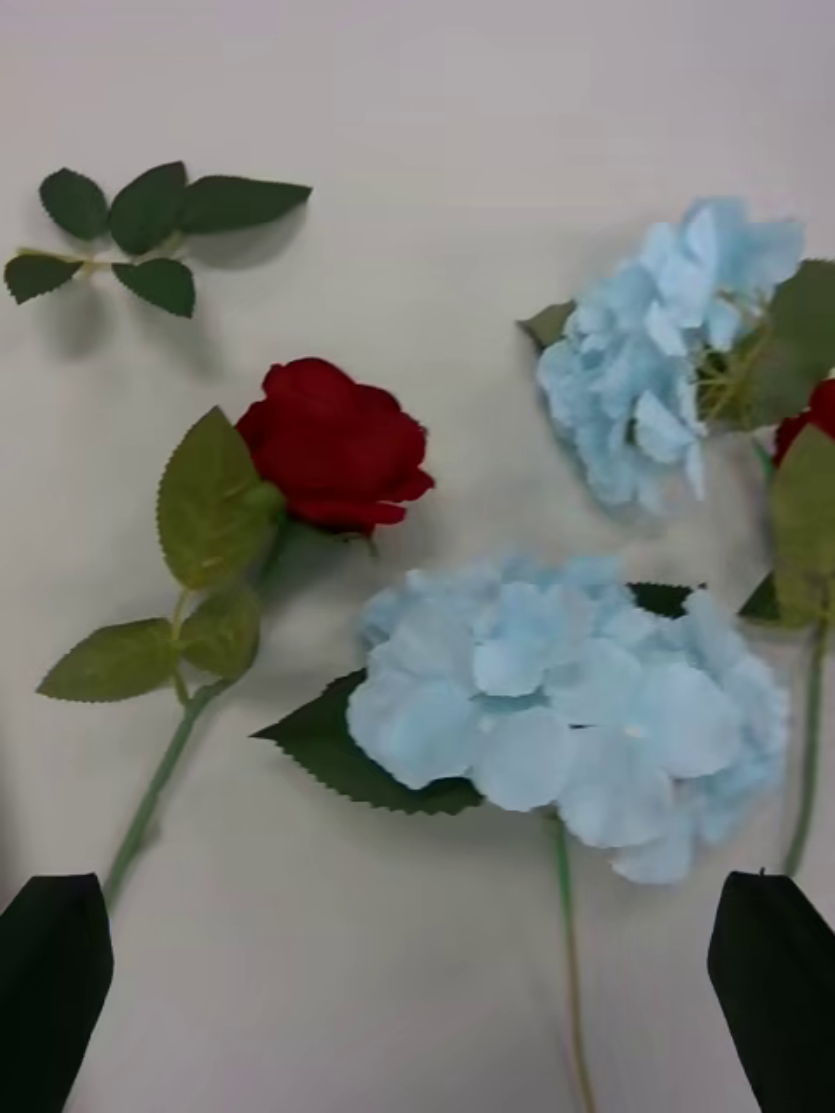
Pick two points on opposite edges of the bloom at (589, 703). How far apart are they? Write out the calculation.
Physical size ≈ 16.7 cm
Endpoints: (366, 611), (773, 779)
Size in the image = √((773 − 366)² + (779 − 611)²) = 440 px
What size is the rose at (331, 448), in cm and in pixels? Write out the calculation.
Physical size ≈ 7.1 cm
Endpoints: (255, 403), (415, 498)
Size in the image = √((415 − 255)² + (498 − 403)²) = 186 px
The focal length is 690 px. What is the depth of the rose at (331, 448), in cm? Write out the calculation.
Depth = focal length × physical size / size in the image = 690 × 7.1 / 186 = 26.3 cm
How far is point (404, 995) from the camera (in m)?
0.274
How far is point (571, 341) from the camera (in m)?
0.344
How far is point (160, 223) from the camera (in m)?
0.324
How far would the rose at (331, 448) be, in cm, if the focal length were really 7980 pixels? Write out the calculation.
Depth = focal length × physical size / size in the image = 7980 × 7.1 / 186 = 304.6 cm
